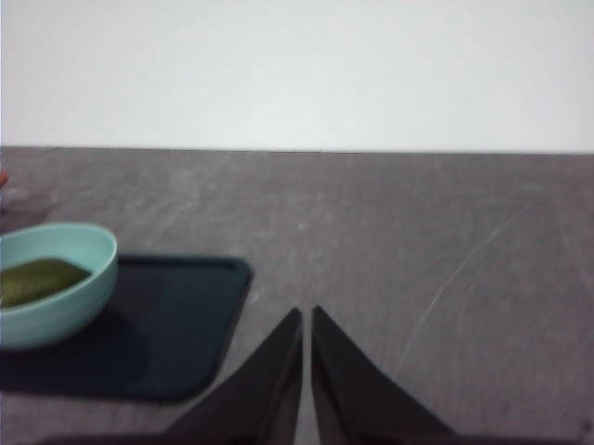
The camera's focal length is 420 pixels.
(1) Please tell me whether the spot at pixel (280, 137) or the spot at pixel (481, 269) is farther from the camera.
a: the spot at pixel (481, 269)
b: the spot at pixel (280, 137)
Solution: b
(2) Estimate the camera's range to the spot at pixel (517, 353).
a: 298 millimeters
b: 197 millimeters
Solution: a
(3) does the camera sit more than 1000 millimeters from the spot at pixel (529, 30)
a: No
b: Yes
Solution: a
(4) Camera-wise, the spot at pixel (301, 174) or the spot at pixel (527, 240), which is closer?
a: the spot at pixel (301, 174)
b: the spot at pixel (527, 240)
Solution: b
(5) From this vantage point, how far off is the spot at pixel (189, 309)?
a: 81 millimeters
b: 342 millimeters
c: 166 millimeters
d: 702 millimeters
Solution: b
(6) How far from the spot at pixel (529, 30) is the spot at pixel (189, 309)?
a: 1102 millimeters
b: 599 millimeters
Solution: b
